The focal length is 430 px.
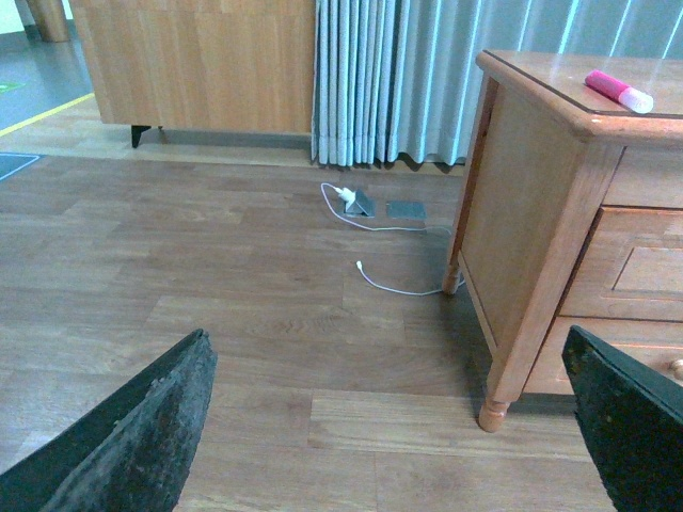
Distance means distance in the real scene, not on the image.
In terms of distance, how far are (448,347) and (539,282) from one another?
387 millimetres

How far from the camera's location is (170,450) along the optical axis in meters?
0.081

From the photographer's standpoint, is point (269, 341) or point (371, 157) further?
point (371, 157)

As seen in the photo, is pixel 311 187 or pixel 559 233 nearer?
pixel 559 233

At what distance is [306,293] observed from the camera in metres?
0.980

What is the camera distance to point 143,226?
3.840ft

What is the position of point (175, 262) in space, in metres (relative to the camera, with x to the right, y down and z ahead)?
(-0.409, 0.002, 1.049)

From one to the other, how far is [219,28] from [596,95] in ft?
4.375

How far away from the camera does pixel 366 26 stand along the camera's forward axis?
51.33 inches

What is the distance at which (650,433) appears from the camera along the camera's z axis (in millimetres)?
73

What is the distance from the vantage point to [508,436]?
2.253 ft

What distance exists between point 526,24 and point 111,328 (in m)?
1.465

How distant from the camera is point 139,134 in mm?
1673

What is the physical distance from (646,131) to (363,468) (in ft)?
1.815

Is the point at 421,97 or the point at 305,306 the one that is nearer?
the point at 305,306

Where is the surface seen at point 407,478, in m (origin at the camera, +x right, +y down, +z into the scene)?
(0.097, 0.319, 0.624)

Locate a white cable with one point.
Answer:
[397,291]

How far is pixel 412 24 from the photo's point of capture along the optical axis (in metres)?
1.322
